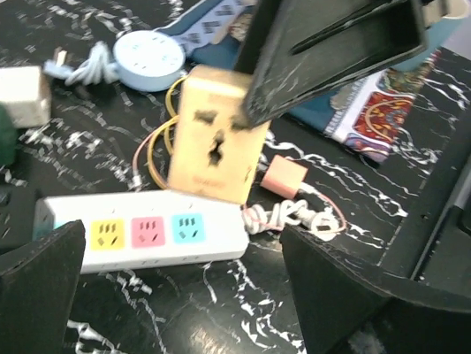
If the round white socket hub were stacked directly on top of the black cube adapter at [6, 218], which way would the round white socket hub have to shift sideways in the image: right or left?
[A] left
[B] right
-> [A]
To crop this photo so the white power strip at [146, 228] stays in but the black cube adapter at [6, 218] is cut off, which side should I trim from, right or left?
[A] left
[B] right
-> [A]
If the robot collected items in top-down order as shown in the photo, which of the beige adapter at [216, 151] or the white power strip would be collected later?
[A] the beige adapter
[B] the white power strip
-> [B]
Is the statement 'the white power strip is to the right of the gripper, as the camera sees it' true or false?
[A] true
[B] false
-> [B]
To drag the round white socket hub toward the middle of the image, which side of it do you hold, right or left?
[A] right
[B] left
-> [A]
